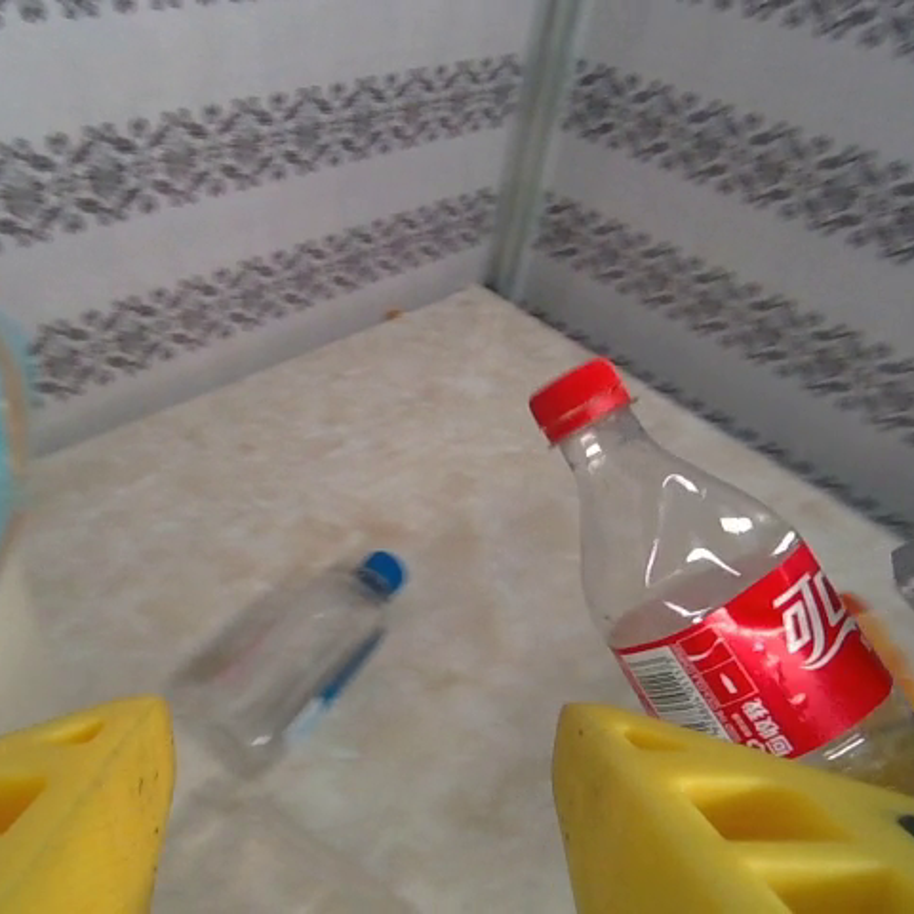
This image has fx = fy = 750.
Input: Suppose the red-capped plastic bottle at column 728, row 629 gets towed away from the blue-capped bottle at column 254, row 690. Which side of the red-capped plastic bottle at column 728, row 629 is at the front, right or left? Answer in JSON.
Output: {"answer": "right"}
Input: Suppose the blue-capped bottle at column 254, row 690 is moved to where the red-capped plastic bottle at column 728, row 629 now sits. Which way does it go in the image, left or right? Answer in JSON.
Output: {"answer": "right"}
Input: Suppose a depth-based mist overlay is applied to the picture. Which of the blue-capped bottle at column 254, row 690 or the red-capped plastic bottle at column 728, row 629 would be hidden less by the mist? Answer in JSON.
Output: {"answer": "the red-capped plastic bottle"}
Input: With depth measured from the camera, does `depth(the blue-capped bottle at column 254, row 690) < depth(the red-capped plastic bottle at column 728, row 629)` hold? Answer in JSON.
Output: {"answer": "no"}
